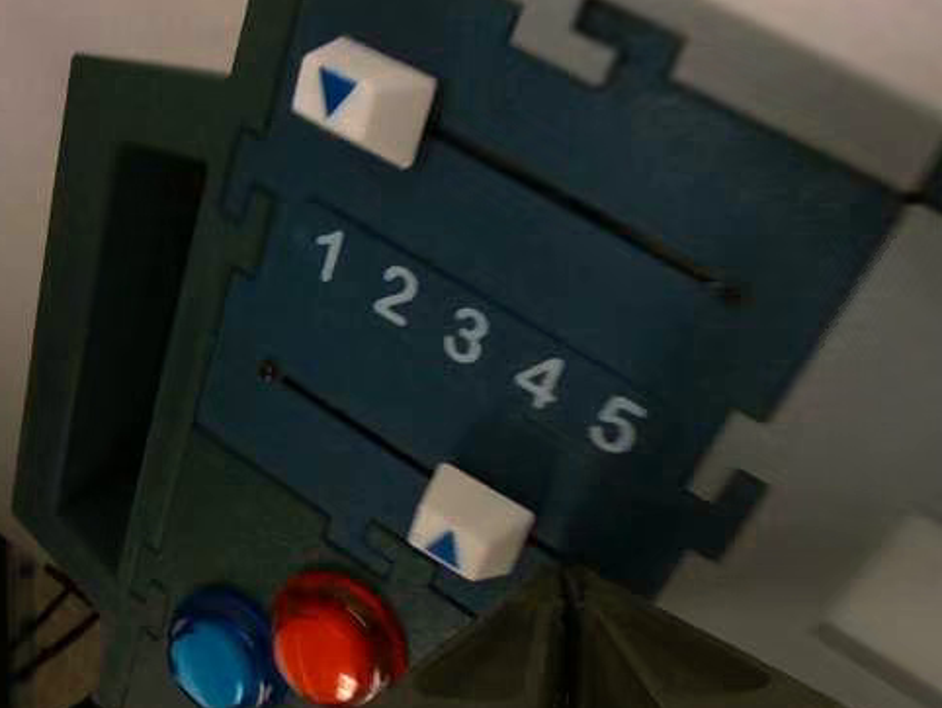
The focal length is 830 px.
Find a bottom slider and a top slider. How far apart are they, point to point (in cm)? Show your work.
Bottom slider: pixel (471, 525), depth ≈ 14.0 cm
Top slider: pixel (366, 104), depth ≈ 12.3 cm
Difference across the image ≈ 6.5 cm
Depth difference = 14.0 − 12.3 = 1.7 cm
Distance = √(difference across the image² + depth difference²) = √(6.5² + 1.7²) = 6.7 cm
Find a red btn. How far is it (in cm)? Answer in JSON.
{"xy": [337, 642], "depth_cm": 16.9}
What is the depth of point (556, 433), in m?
0.143
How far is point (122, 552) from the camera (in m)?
0.198
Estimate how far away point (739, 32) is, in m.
0.114
